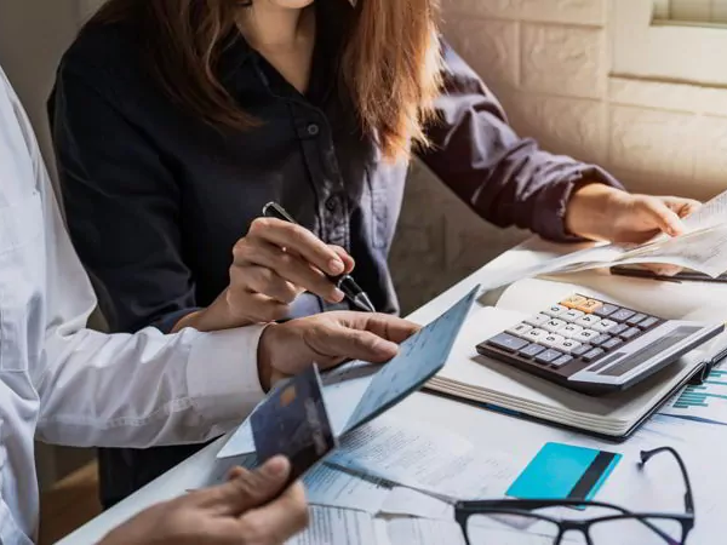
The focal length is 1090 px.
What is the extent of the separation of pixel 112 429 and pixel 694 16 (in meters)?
0.94

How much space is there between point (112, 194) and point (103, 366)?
243 mm

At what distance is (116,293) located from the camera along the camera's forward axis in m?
1.21

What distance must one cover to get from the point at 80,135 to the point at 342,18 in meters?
0.36

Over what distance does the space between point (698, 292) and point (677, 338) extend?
0.20 metres

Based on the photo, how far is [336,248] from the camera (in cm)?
102

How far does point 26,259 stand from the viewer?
980 mm

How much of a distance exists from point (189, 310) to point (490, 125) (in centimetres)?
53

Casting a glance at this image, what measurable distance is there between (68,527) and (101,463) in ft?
1.74

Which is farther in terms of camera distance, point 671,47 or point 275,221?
point 671,47

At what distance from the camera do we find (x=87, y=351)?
3.41 feet

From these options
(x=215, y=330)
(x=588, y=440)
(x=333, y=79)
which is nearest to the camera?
(x=588, y=440)

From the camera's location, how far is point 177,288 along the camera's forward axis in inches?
47.4

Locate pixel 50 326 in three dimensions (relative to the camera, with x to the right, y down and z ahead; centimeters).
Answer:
(-30, 5, 104)

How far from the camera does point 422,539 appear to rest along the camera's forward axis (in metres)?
0.77

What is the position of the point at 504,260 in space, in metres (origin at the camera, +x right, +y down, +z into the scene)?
(0.17, -0.01, 1.33)

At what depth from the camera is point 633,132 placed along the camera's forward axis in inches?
58.6

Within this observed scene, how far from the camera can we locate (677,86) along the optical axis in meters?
1.43

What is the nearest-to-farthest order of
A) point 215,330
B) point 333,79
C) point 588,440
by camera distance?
point 588,440, point 215,330, point 333,79

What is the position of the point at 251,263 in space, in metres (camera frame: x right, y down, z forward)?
(-0.11, -0.01, 1.03)

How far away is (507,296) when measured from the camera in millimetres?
1179

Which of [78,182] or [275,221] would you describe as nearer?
[275,221]
